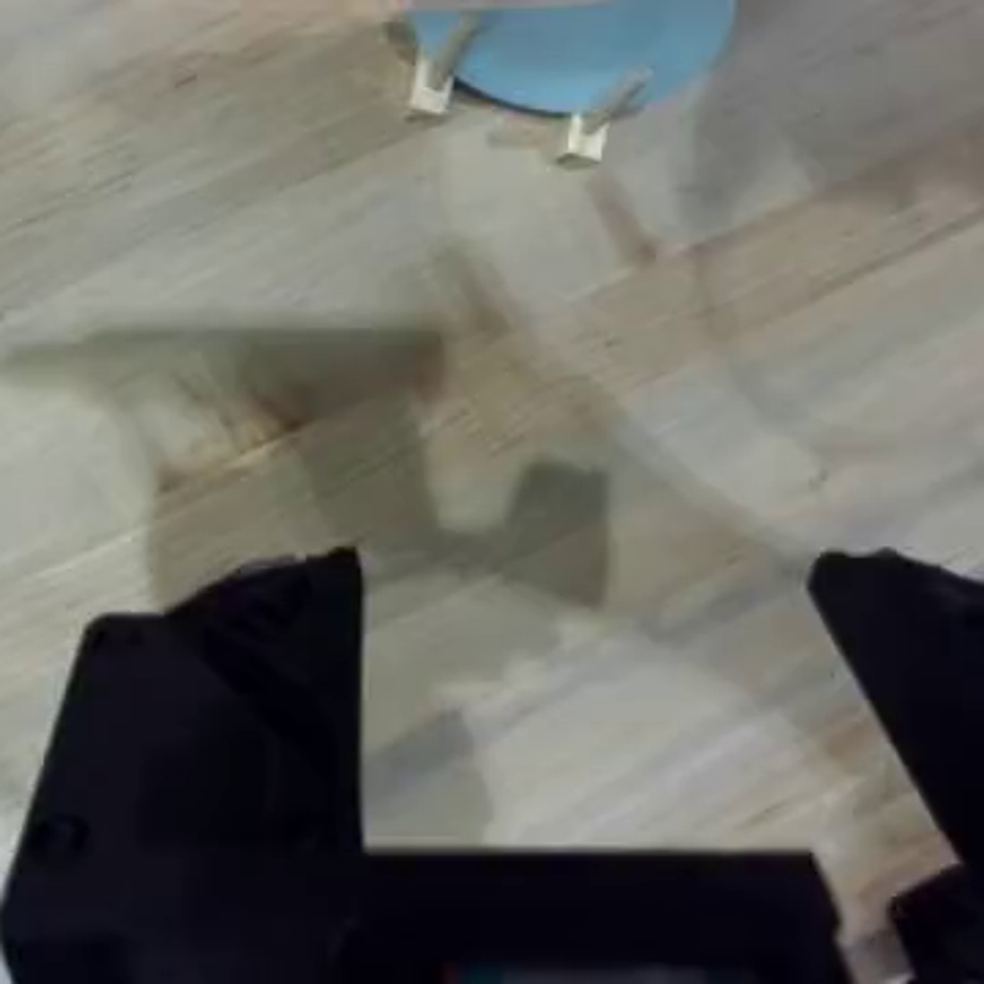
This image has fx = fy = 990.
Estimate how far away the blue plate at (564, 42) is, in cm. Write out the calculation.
Actual size ≈ 10.0 cm
Edges: (459, 69), (723, 44)
Apparent size = √((723 − 459)² + (69 − 44)²) = 265 px
Distance = focal length × actual size / apparent size = 990 × 10.0 / 265 = 37.4 cm
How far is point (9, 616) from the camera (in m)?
0.403
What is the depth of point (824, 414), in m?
0.453
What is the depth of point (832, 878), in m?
0.466
